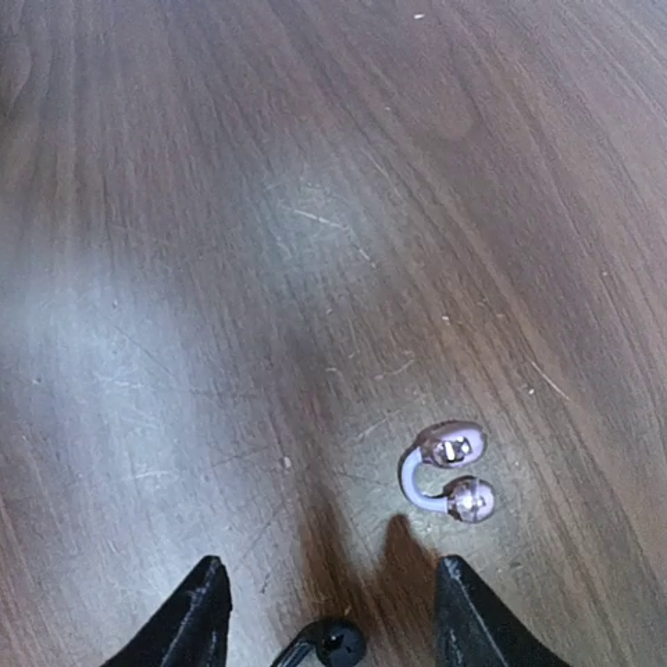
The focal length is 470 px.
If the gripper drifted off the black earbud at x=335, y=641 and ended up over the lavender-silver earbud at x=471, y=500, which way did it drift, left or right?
right
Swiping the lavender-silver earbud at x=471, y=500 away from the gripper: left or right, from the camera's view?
right
